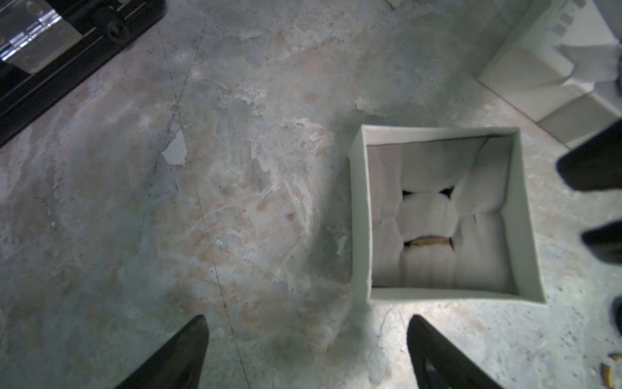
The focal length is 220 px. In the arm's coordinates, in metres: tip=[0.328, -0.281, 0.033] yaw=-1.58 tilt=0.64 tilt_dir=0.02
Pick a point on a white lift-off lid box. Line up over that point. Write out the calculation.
White lift-off lid box: pixel (374, 135)
Where the gripper would land: (308, 305)
Offset right in the image ≈ 0.033 m
Offset up in the image ≈ 0.079 m
Image right, in the arm's axes = (cos(yaw), sin(yaw)) = (cos(-1.58), sin(-1.58)) = (-0.009, -1.000)
Image up, in the arm's axes = (-sin(yaw), cos(yaw)) = (1.000, -0.009)
Move = offset right × image right + offset up × image up = 0.033 × (-0.009, -1.000) + 0.079 × (1.000, -0.009) = (0.079, -0.034) m
Goal = tip + move = (0.328, -0.281) + (0.079, -0.034) = (0.407, -0.315) m
Distance to move = √(0.079² + (-0.034)²) = 0.086 m
Lined up already (within 0.02 m)? 0.086 ≥ 0.02, so no
